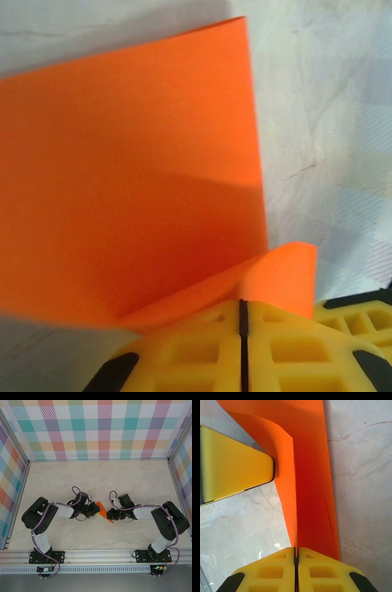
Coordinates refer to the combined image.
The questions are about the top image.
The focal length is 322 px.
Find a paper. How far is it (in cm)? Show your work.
Position in the image: (124, 180)
Edges: (104, 53), (132, 328)
Apparent size = sqrt((132 - 104)^2 + (328 - 53)^2) = 276 px
Real size: about 5.9 cm
Depth = focal length * real size / apparent size = 322 * 5.9 / 276 = 6.9 cm
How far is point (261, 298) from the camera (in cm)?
9.7
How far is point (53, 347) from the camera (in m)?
0.07
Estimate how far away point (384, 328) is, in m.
0.14
